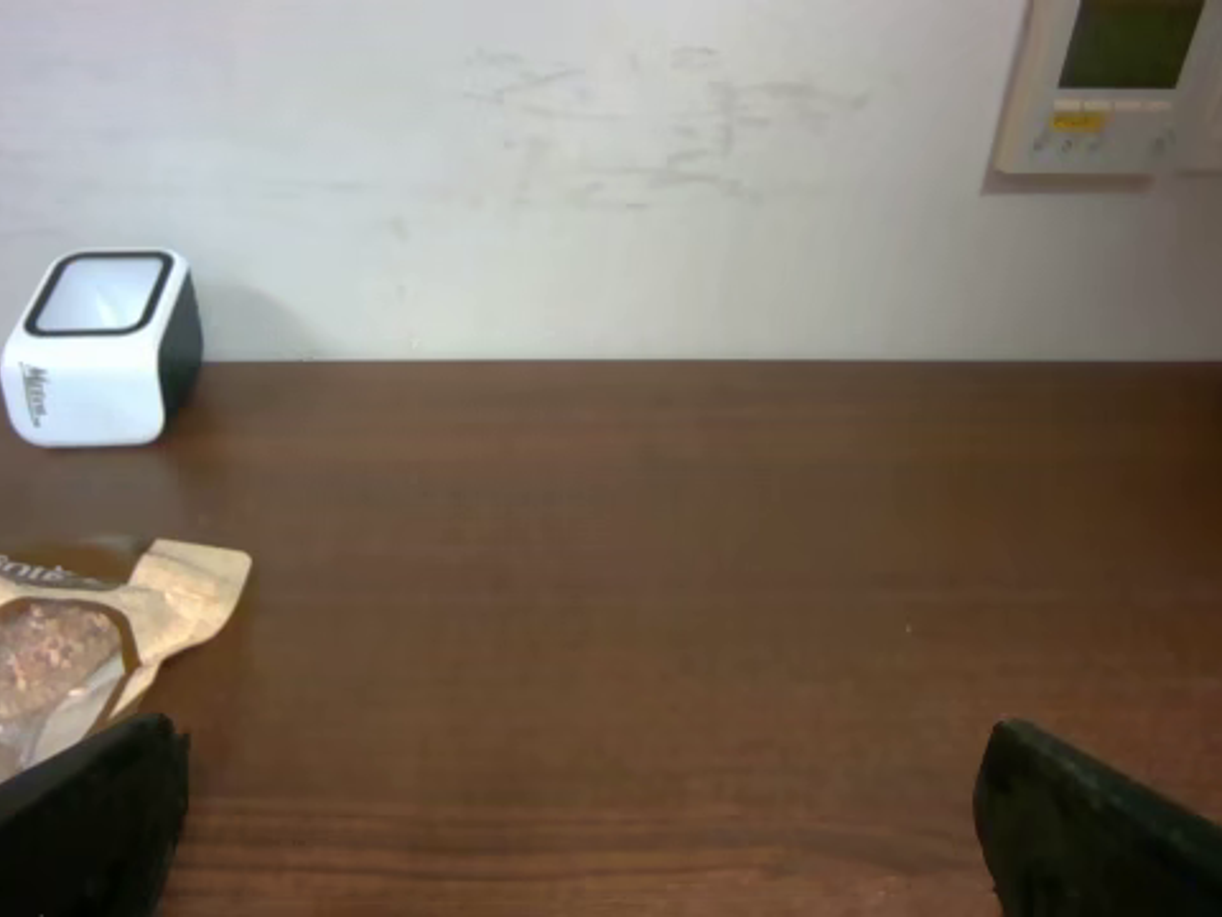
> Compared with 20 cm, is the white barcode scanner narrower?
yes
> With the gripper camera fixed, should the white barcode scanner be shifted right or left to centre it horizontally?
right
